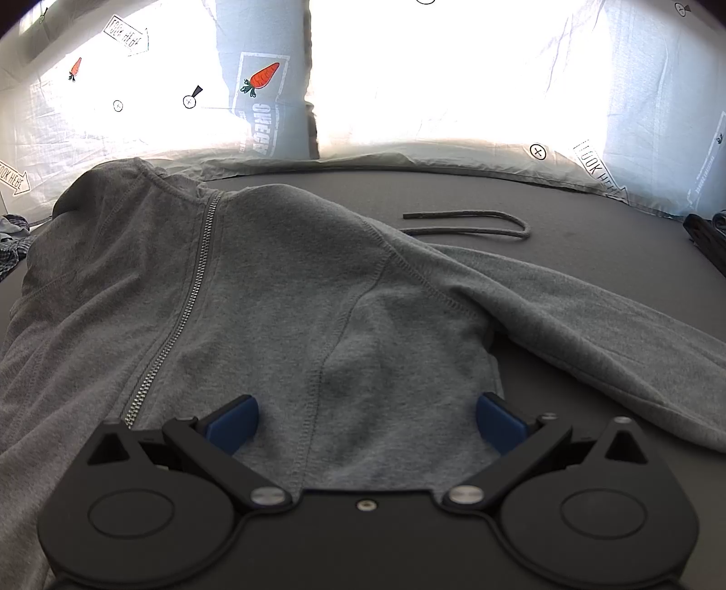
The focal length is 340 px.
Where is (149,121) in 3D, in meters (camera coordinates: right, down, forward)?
(-0.416, -0.365, 0.461)

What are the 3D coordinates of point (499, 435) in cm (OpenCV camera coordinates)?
(4.5, 4.2, 10.8)

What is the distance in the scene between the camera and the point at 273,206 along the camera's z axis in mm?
226

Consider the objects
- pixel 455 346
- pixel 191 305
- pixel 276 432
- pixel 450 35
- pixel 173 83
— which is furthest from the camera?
pixel 173 83

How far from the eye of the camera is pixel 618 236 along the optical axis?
1.070 ft

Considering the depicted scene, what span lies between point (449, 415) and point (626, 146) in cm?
58.4

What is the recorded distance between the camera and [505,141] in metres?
0.464

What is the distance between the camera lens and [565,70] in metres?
0.355

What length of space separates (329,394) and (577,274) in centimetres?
23.2

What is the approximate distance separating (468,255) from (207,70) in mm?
509

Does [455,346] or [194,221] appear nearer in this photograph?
[455,346]

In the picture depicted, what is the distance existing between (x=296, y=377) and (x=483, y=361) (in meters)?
0.094

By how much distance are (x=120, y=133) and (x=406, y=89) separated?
22.21 inches

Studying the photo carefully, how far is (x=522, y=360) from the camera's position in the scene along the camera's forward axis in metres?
0.174

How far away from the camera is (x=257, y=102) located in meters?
0.436

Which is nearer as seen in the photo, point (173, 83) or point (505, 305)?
point (505, 305)

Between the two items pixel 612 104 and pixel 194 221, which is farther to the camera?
pixel 612 104

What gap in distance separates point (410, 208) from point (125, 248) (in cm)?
28.4

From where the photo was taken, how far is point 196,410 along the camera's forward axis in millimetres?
149

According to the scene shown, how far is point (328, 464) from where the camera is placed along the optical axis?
0.424ft

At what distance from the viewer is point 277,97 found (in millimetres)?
429

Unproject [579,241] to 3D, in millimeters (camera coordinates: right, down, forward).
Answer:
(221, -79, 307)

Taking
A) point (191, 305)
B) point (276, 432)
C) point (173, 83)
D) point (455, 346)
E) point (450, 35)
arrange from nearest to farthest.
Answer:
point (276, 432), point (455, 346), point (191, 305), point (450, 35), point (173, 83)
